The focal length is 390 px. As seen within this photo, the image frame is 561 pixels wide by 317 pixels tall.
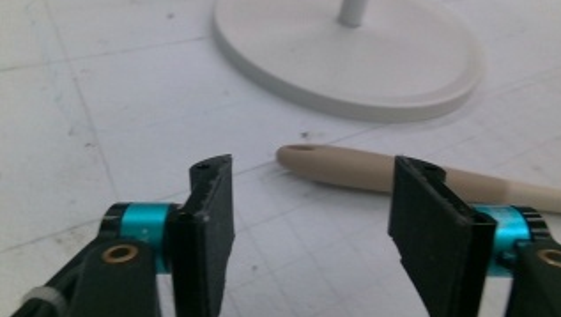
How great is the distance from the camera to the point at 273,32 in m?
0.277

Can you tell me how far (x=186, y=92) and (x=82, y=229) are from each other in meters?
0.104

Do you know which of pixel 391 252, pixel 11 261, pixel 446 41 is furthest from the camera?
pixel 446 41

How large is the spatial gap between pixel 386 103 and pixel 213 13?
0.160 m

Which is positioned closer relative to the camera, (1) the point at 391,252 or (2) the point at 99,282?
(2) the point at 99,282

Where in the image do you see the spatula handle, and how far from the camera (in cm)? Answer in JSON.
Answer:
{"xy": [379, 170], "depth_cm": 18.9}

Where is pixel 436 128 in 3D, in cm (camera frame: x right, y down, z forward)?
(9.8, -1.9, 24.4)

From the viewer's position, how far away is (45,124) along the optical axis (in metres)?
0.199

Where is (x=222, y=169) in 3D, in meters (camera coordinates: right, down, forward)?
(-0.014, 0.003, 0.094)

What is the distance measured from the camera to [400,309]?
0.513 feet

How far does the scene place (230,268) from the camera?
158 millimetres

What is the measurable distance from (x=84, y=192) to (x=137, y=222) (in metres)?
0.113

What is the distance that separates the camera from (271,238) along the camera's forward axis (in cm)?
17.1

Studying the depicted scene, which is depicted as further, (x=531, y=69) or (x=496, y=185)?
(x=531, y=69)

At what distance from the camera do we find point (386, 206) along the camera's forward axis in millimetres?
193

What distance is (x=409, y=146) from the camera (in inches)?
8.99

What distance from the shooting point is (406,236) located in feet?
0.318

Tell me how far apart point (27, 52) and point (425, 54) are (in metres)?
0.271
